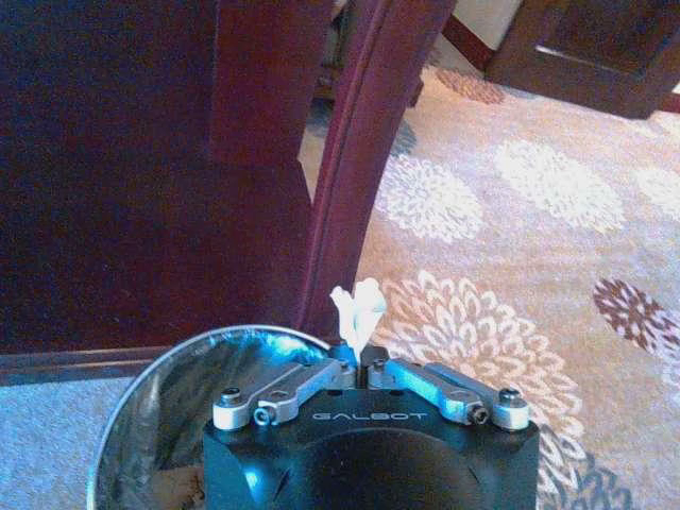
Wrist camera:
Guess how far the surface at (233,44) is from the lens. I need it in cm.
About 67 centimeters from the camera.
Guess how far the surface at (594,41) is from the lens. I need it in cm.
About 167 centimeters from the camera.
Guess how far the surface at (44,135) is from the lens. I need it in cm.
About 70 centimeters from the camera.
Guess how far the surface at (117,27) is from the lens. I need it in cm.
About 62 centimeters from the camera.
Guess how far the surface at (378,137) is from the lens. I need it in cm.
About 44 centimeters from the camera.
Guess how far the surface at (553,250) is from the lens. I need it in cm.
About 104 centimeters from the camera.
